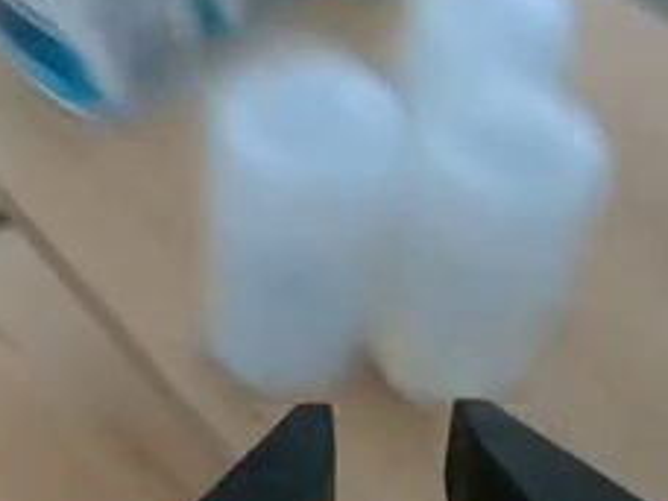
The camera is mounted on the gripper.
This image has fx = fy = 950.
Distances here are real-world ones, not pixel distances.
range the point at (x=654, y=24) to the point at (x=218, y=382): 7.1 in
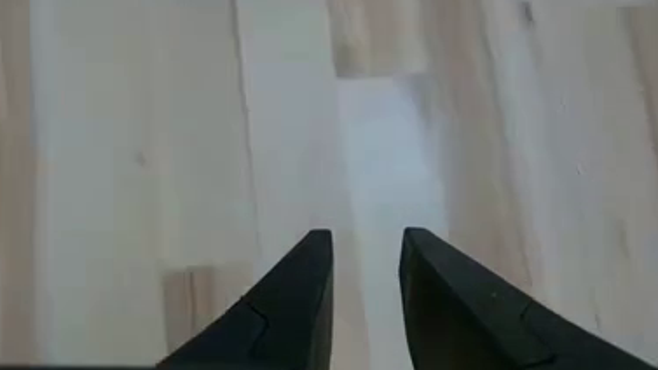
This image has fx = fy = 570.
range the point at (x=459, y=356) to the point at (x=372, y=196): 7.2 in
